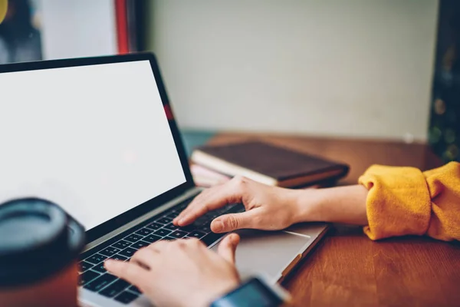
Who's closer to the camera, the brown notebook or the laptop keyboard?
the laptop keyboard
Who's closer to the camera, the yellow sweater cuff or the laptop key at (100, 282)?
the laptop key
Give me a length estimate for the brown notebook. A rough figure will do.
23 cm
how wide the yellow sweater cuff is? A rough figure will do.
8 cm
